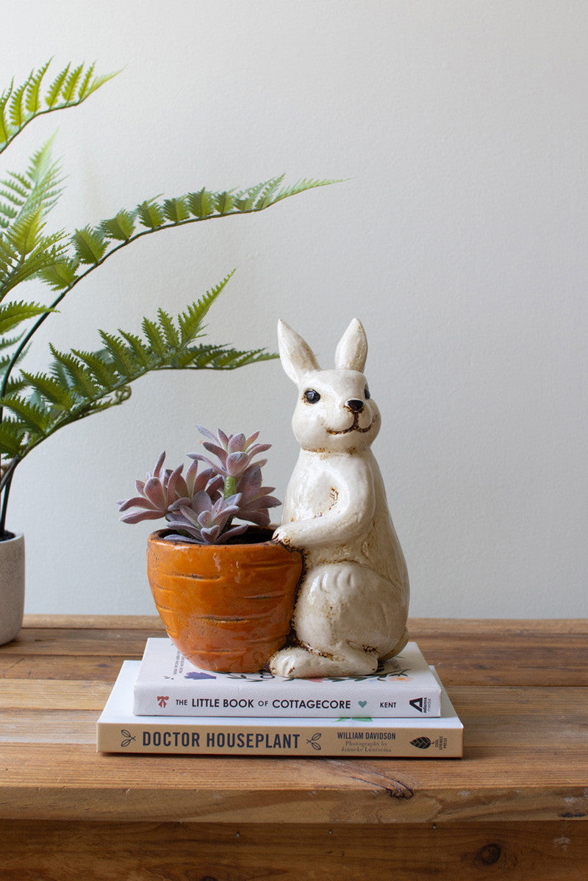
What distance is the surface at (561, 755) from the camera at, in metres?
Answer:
0.704 m
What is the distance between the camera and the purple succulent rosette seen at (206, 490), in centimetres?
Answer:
76.2 cm
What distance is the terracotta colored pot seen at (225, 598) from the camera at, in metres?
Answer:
0.711 m
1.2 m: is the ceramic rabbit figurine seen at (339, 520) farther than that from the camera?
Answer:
No
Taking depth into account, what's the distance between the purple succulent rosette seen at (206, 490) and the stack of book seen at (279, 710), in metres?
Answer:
0.146 m
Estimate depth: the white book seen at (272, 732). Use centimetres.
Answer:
69.8 cm
